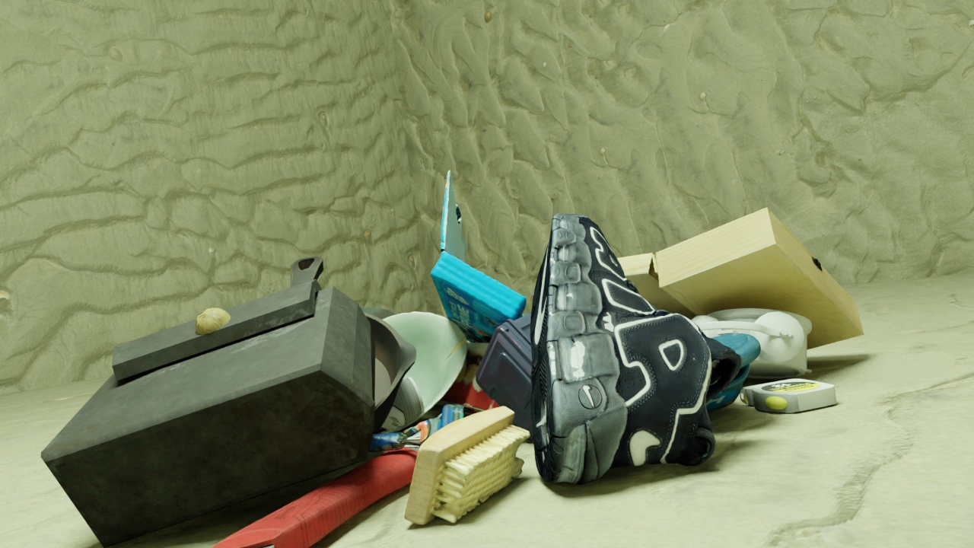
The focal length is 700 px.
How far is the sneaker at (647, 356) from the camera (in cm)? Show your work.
Edges: (577, 214), (577, 484)
Actual size across the line of sight ~ 20.4 cm
Apparent size = 484 - 214 = 270 px
Depth = focal length * actual size / apparent size = 700 * 20.4 / 270 = 52.9 cm
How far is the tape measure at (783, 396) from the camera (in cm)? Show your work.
Edges: (743, 403), (835, 389)
Actual size across the line of sight ~ 8.2 cm
Apparent size = sqrt((835 - 743)**2 + (403 - 389)**2) = 93 px
Depth = focal length * actual size / apparent size = 700 * 8.2 / 93 = 61.7 cm
